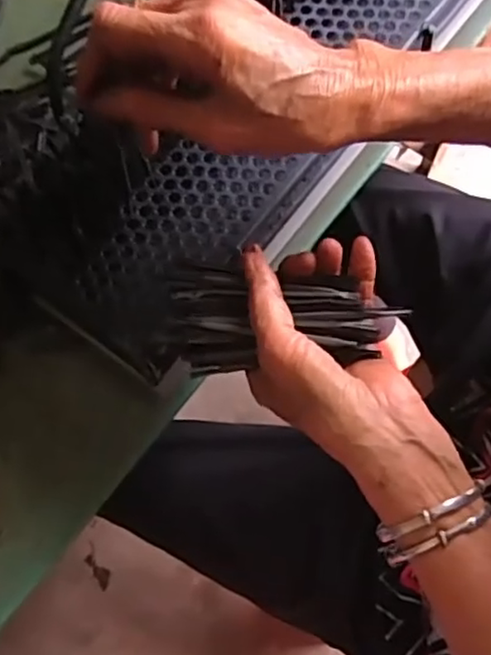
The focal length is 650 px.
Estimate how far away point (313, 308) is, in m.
0.352
